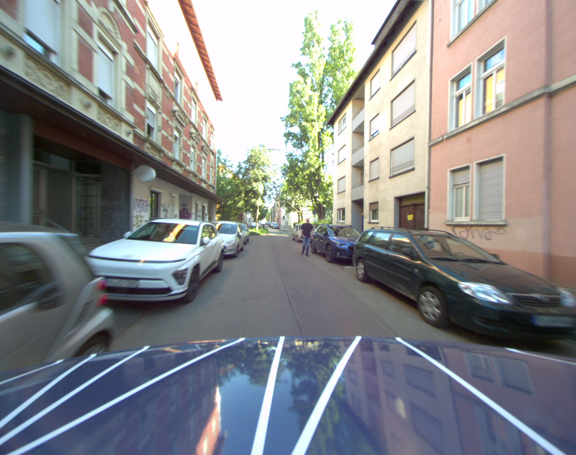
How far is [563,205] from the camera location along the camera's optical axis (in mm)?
5418

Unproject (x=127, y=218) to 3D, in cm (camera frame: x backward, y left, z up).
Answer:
(-766, 555, 32)

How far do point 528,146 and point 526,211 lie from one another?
1.67 meters

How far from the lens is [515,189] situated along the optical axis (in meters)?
6.28

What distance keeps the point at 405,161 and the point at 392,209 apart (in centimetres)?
250

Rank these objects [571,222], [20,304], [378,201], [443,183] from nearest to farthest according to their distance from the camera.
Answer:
1. [20,304]
2. [571,222]
3. [443,183]
4. [378,201]

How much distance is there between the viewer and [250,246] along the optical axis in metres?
15.4

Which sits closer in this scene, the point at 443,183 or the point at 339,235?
the point at 443,183

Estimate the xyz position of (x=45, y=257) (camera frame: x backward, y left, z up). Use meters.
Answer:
(-1.71, 1.89, -0.23)

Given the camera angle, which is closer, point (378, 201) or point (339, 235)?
point (339, 235)

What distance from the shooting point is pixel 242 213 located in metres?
58.6

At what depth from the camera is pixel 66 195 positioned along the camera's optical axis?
721cm

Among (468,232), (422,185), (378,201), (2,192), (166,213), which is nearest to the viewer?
(2,192)

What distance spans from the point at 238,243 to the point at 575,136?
1031cm

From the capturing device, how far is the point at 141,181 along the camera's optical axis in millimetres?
7538

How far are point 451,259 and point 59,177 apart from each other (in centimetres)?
1113

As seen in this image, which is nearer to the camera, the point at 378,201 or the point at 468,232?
the point at 468,232

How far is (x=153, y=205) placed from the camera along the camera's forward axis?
10663 mm

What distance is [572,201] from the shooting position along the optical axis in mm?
5269

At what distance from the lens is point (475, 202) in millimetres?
7430

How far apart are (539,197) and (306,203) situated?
143 feet

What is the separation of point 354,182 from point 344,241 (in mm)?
10577

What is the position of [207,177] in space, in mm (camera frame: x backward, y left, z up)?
(-19921, 7163, 4447)
